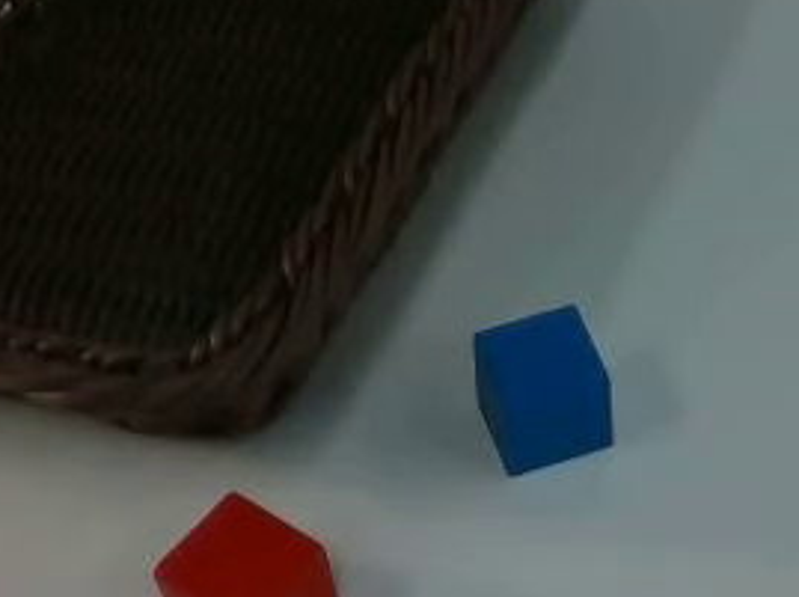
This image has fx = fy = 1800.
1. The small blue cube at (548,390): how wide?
3.7 centimetres
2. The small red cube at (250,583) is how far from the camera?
43.1 centimetres
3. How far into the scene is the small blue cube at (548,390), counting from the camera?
46.2 centimetres
